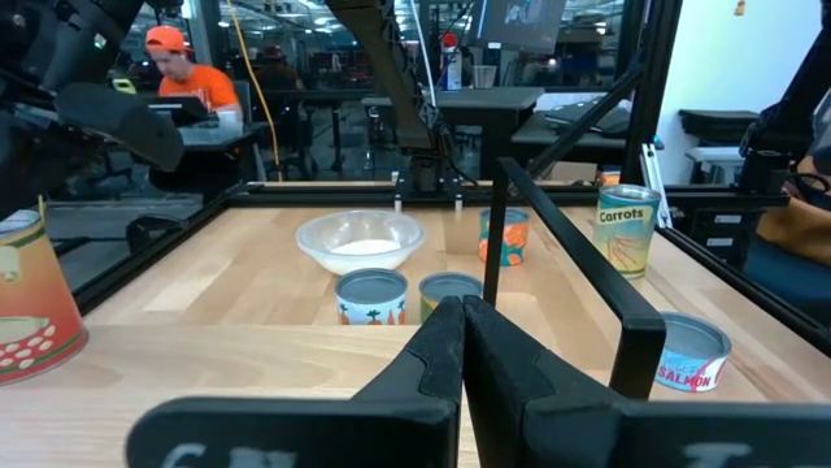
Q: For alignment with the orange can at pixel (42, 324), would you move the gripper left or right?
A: left
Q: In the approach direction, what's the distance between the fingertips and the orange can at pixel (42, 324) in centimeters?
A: approximately 13.1 cm
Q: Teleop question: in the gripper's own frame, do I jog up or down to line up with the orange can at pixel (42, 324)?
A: down
